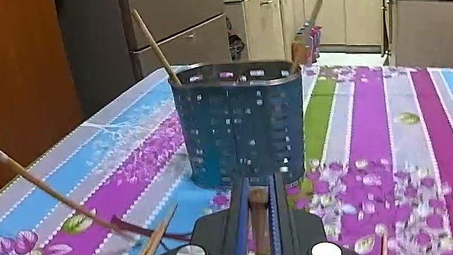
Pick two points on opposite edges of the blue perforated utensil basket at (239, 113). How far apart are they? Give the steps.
Real span ≈ 14.1 cm
Edge pixels: (182, 128), (302, 119)
Apparent span = √((302 - 182)² + (128 - 119)²) = 120 px
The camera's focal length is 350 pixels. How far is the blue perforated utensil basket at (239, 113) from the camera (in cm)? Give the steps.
Depth = focal length · real span / apparent span = 350 · 14.1 / 120 = 41.1 cm
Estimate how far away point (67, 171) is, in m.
0.490
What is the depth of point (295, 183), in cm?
42.1
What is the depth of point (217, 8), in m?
1.420
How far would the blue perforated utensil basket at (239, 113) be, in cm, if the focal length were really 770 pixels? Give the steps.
Depth = focal length · real span / apparent span = 770 · 14.1 / 120 = 90.5 cm
